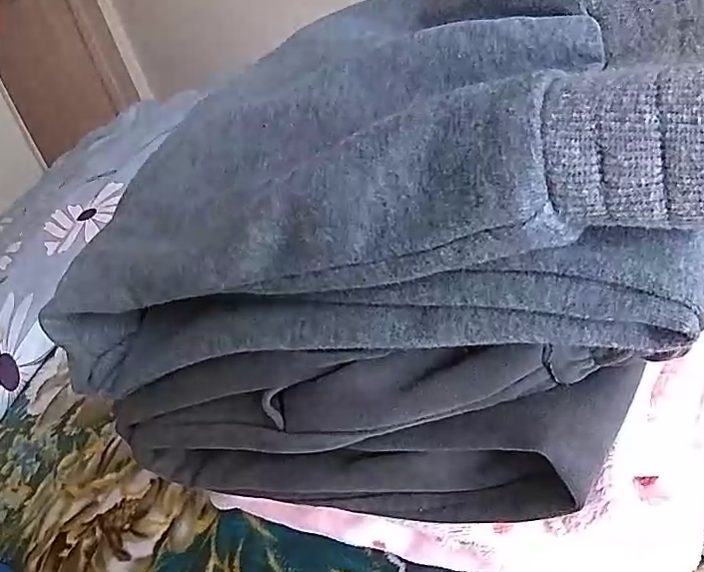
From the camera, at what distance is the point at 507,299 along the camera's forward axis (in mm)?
142

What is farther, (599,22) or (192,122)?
(192,122)

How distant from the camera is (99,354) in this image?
0.799 feet

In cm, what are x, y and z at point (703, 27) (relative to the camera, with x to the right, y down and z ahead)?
(8.8, -7.8, 14.0)

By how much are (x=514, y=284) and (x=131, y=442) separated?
0.196 meters

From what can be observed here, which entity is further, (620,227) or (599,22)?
(599,22)

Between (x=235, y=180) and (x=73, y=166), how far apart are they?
1.188 metres

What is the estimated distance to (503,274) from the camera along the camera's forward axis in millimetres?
143

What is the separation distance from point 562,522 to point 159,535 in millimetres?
259

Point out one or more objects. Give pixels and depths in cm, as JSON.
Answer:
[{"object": "cuff", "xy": [646, 153], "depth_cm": 10.8}]

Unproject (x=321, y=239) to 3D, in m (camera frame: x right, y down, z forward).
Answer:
(-0.008, -0.012, 0.155)

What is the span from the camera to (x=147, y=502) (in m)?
0.367

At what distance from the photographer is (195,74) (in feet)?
9.599

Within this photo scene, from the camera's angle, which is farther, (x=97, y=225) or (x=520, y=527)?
(x=97, y=225)

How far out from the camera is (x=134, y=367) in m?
0.237

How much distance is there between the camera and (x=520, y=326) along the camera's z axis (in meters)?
0.143

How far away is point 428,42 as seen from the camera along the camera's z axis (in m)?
0.197

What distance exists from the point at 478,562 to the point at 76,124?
3593 millimetres
